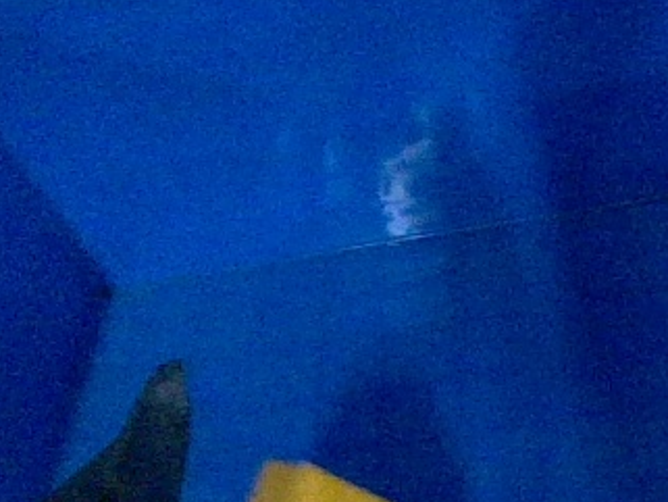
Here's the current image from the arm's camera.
camera range to the surface at (587, 28) ... 0.349 meters.
the surface at (9, 221) depth estimate ... 0.405 meters.
the surface at (554, 163) to the surface at (573, 205) straight line ... 0.026 meters.
nearer of the surface at (579, 17) and the surface at (573, 205) ... The surface at (579, 17).
the surface at (415, 330) range from camera ... 0.386 meters.
the surface at (494, 438) camera distance ... 0.335 meters.
range to the surface at (554, 163) ... 0.392 meters.
